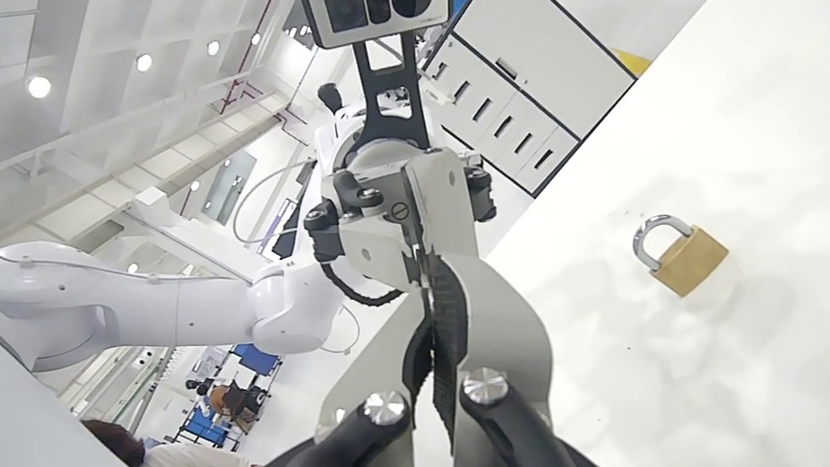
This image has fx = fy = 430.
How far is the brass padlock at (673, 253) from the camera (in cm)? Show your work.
Real size ≈ 4.5 cm
Endpoints: (654, 277), (695, 226)
Apparent size = sqrt((695 - 654)^2 + (277 - 226)^2) = 65 px
Depth = focal length * real size / apparent size = 430 * 4.5 / 65 = 29.8 cm
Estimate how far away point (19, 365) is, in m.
0.35
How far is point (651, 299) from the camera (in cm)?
33.4
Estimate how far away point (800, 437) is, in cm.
19.8
